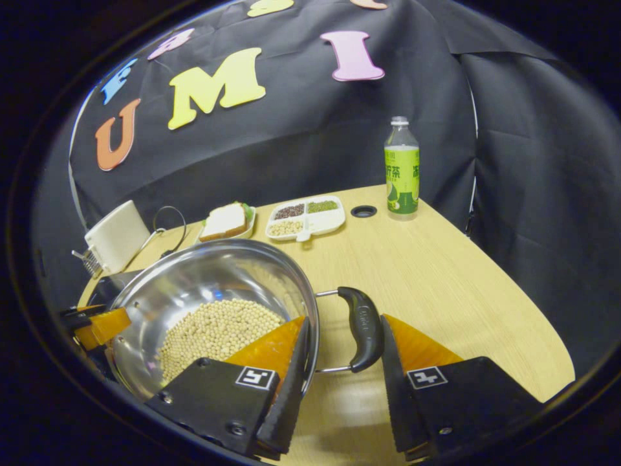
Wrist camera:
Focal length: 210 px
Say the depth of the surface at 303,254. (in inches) 13.5 in
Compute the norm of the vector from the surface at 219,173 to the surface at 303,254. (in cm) 49.3 cm
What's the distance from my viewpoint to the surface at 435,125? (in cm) 51.7 cm
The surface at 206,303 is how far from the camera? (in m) 0.244 m
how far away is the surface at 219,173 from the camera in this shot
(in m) 0.632 m
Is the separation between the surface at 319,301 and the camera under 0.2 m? No
